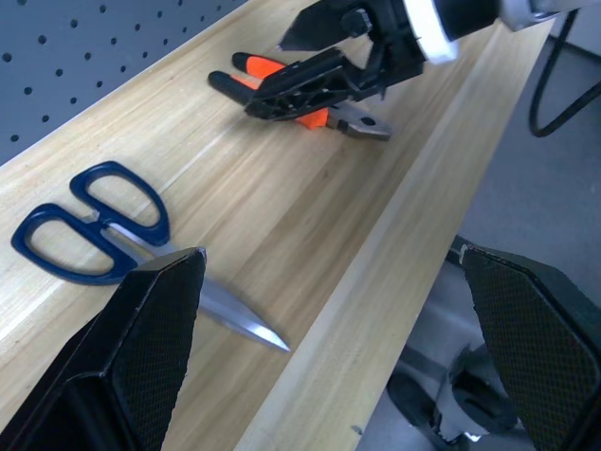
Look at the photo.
Prompt: From the camera's viewpoint, is the surface at (441, 119) closer in than the surface at (395, 219)? (yes/no)
Response: no

Prompt: What's the camera's distance to the surface at (89, 255)? A rough figure will do. Answer in a sentence.
Response: Its depth is about 23 centimetres.

Prompt: Which one is more distant from the lens: the surface at (450, 119) or the surface at (273, 412)? Answer in a sentence.
Response: The surface at (450, 119) is the more distant one.

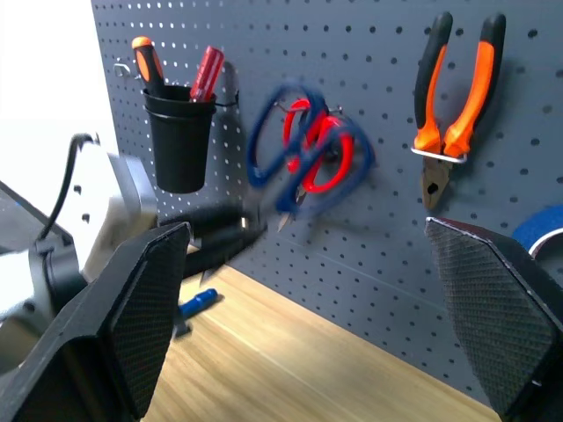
Prompt: From the camera's viewpoint, is the surface at (196, 143) closer in than the surface at (113, 304)? (yes/no)
Response: no

Prompt: What's the camera's distance to the surface at (218, 65)? A rough figure will do. Answer in a sentence.
Response: Its depth is about 42 centimetres.

Prompt: Which one is more distant from the lens: the surface at (331, 340) or the surface at (121, 246)? Answer in a sentence.
Response: The surface at (331, 340) is the more distant one.

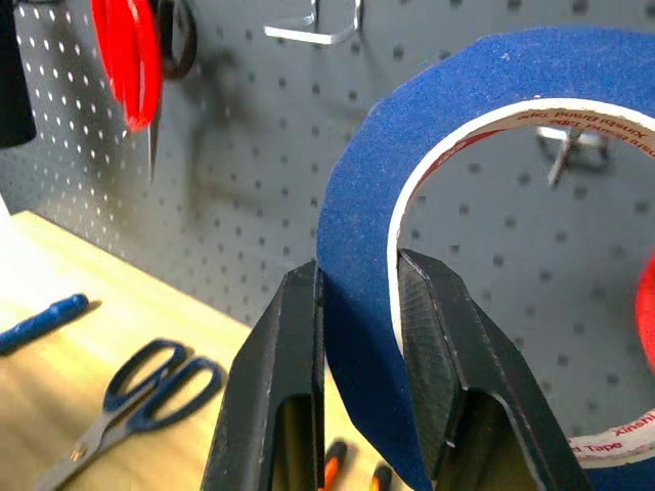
Prompt: From the camera's viewpoint, is the surface at (195, 465) closer in than the surface at (155, 320)? (yes/no)
Response: yes

Prompt: What's the camera's distance to the surface at (173, 277)? A rough figure will do. Answer in a sentence.
Response: Its depth is about 44 centimetres.

Prompt: Which one is more distant from the lens: the surface at (38, 314) or the surface at (441, 462)? Answer in a sentence.
Response: The surface at (38, 314) is the more distant one.

